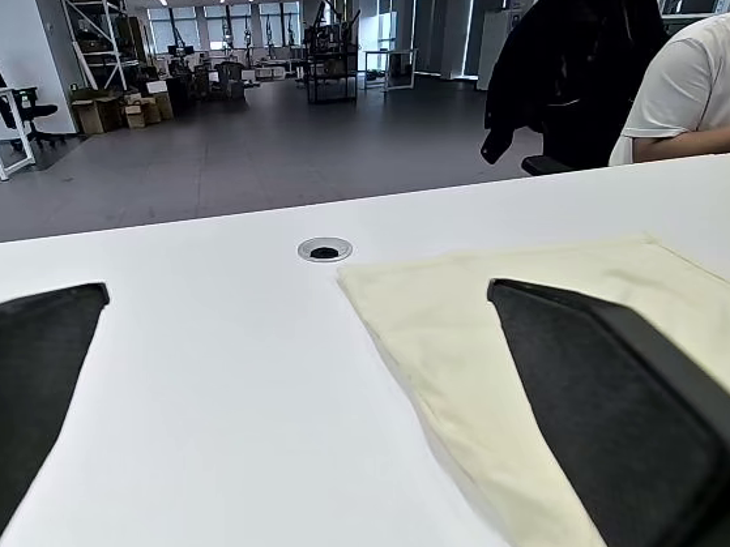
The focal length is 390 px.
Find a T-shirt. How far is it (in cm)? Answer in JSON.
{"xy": [691, 90], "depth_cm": 96.5}
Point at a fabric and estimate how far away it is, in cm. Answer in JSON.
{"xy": [427, 313], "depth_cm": 35.4}
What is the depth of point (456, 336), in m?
0.322
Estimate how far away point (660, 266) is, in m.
0.412
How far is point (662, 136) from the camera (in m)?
1.023
